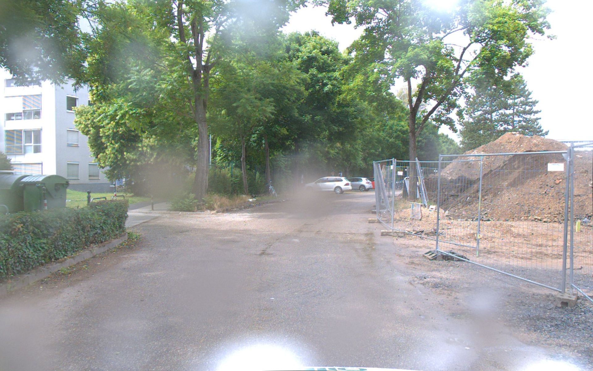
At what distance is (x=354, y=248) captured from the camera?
36.2 ft

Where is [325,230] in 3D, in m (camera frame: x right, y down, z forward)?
(0.74, 1.35, 14.85)

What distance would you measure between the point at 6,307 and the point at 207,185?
15172mm

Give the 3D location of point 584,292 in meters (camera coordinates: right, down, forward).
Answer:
(4.11, 1.53, 7.25)

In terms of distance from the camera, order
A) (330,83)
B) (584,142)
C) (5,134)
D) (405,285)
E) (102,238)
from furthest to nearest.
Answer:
(5,134) → (330,83) → (102,238) → (405,285) → (584,142)

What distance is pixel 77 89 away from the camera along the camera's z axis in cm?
1104

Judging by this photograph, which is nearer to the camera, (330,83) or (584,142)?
(584,142)

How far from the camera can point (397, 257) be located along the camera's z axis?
1007 cm

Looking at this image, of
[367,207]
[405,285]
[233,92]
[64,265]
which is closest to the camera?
[405,285]

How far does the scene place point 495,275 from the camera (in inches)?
326

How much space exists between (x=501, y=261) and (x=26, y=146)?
49020mm

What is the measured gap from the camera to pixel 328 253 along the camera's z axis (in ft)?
34.0

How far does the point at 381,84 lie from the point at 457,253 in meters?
12.4

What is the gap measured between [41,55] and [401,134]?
63748mm

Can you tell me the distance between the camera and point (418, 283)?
297 inches

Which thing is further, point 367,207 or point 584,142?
point 367,207

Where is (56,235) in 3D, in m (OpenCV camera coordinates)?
(-3.91, 0.80, 7.96)

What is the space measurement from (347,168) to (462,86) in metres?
36.2

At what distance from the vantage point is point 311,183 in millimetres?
44552

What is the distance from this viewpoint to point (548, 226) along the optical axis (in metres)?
14.7

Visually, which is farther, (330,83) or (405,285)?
(330,83)

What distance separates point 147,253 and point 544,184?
14.1 metres

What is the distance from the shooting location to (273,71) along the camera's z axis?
22672 millimetres
